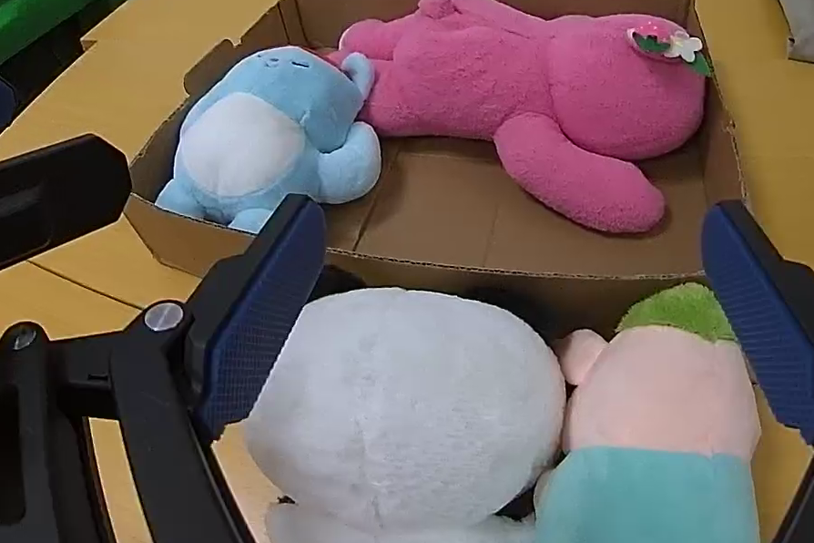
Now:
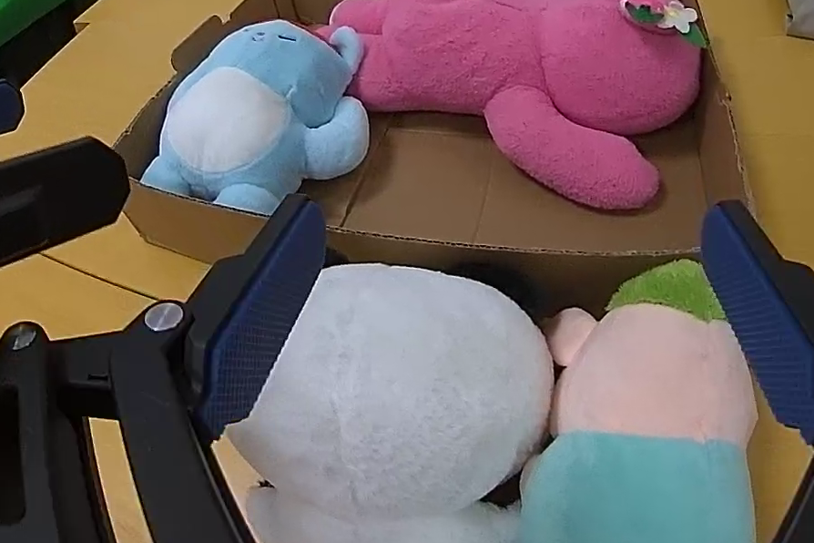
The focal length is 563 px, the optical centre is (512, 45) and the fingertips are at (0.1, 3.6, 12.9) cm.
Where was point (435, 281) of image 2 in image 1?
[454, 306]
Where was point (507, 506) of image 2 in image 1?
[522, 519]
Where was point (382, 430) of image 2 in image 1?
[406, 448]
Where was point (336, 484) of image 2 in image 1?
[360, 500]
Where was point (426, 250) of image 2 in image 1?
[441, 274]
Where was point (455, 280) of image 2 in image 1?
[472, 304]
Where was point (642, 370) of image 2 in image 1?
[651, 388]
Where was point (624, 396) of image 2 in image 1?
[634, 413]
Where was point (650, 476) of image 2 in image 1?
[659, 488]
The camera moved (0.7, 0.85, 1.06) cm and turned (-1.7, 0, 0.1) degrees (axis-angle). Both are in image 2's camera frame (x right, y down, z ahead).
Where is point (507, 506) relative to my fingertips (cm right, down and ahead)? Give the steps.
Match in image 1: (522, 519)
Lens distortion: too large to triangulate
Depth by eye: about 19.2 cm
Right of the camera: about -0.2 cm
Down from the camera: about 20.9 cm
Offset = (right, down, depth) - fingertips = (-0.2, 20.9, 19.2) - (0.1, 3.6, 12.9) = (-0.3, 17.3, 6.3) cm
If I closed now, would that point be between the fingertips? no
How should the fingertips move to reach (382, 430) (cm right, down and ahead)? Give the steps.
Match in image 1: (406, 448)
Lens distortion: too large to triangulate
Depth by eye: about 17.0 cm
Right of the camera: about -4.8 cm
Down from the camera: about 14.3 cm
Offset = (right, down, depth) - fingertips = (-4.8, 14.3, 17.0) - (0.1, 3.6, 12.9) = (-4.9, 10.7, 4.1) cm
If I closed now, would that point be between the fingertips? no
